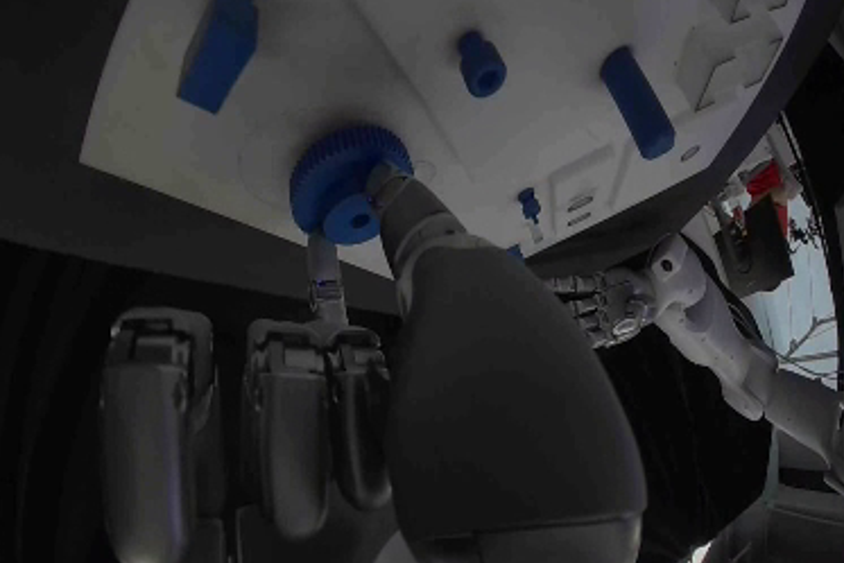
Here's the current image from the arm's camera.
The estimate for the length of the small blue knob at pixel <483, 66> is 0.02 m.
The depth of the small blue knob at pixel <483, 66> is 0.08 m.
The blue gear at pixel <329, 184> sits 0.13 m from the camera.
